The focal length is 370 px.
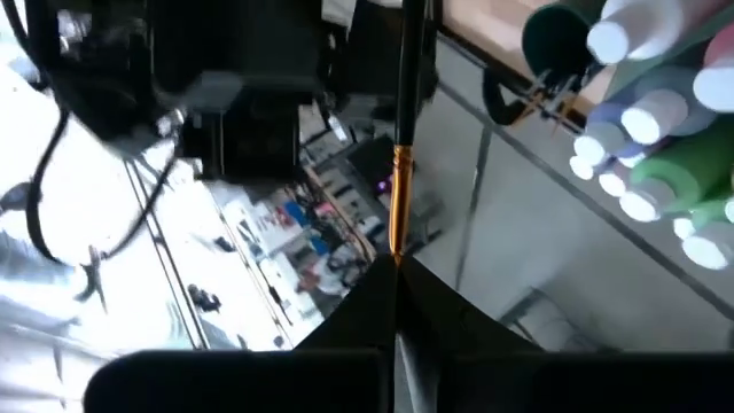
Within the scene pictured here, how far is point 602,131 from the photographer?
0.921ft

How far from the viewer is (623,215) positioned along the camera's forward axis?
5.475 ft

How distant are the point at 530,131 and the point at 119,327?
355.7 centimetres

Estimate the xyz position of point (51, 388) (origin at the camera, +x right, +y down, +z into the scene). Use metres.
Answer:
(-2.303, 1.282, 2.656)

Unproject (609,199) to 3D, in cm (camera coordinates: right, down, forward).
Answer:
(109.7, -5.5, 168.1)

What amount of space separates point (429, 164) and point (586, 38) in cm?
294.9

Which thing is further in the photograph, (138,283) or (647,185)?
(138,283)

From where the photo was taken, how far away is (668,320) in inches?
70.98

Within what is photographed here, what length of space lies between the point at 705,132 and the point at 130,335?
3.97 meters

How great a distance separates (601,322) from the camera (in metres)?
2.33

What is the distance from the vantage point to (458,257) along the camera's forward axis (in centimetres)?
391.7

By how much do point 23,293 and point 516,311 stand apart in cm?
375.1

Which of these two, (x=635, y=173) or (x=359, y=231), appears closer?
(x=635, y=173)

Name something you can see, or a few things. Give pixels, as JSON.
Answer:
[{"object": "paintbrush", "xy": [400, 137]}]

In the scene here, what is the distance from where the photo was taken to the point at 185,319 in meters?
3.60

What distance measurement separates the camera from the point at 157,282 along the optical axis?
137.47 inches

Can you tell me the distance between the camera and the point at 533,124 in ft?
6.04
